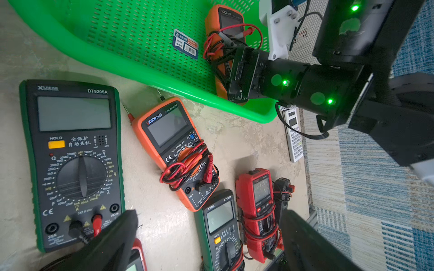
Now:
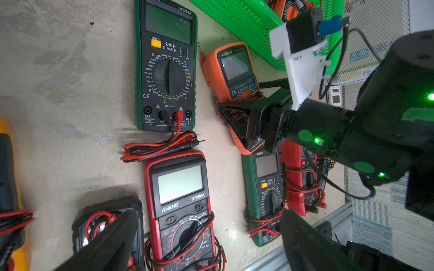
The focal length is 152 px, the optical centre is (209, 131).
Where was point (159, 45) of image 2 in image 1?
[61, 145]
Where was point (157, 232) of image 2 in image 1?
out of view
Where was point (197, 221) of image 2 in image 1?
out of view
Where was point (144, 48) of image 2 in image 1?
[39, 156]
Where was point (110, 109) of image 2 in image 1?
[0, 234]
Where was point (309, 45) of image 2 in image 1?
moved
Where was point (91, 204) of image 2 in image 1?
out of view
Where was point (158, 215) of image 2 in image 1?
out of view
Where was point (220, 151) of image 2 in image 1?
[166, 223]
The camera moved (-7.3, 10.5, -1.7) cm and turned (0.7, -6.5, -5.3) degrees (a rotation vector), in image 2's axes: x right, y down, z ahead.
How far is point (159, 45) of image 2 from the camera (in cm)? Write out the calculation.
In image 1: (61, 145)
Lens distortion: small, but non-square pixels can throw off triangulation
Depth by eye ≈ 19.2 cm
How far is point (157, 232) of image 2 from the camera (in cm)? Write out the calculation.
In image 1: out of view, so can't triangulate
Depth by eye ≈ 18.2 cm
